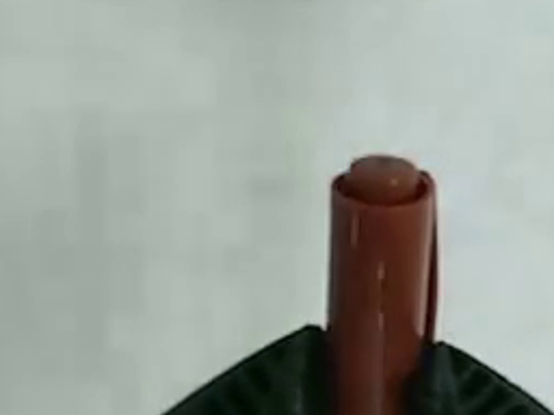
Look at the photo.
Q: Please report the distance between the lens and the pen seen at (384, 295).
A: roughly 12.6 cm
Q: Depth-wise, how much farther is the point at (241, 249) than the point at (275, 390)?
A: roughly 8.5 cm
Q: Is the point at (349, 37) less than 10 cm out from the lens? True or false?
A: false
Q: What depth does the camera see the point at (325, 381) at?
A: roughly 13.4 cm
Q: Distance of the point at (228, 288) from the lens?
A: roughly 20.9 cm
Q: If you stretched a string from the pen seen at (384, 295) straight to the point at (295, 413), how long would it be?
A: roughly 1.9 cm
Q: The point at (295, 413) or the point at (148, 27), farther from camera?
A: the point at (148, 27)
